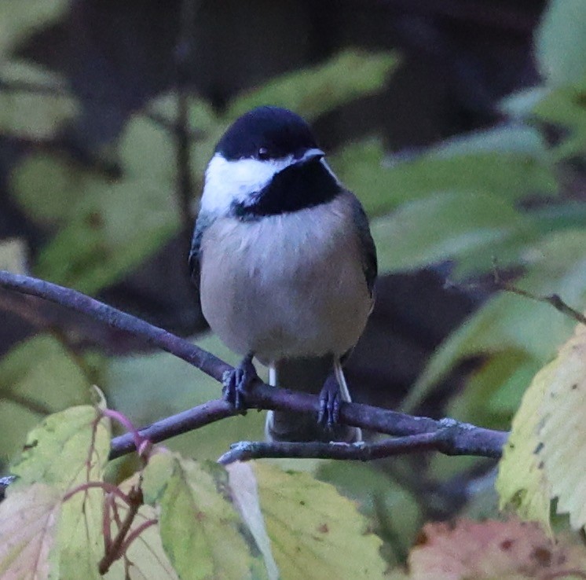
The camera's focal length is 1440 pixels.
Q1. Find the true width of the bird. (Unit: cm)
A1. Around 6.2 cm, I'd say.

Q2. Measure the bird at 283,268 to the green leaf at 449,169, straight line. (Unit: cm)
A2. I get 7.7 cm.

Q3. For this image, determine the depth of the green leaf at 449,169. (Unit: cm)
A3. It's 50.1 cm away.

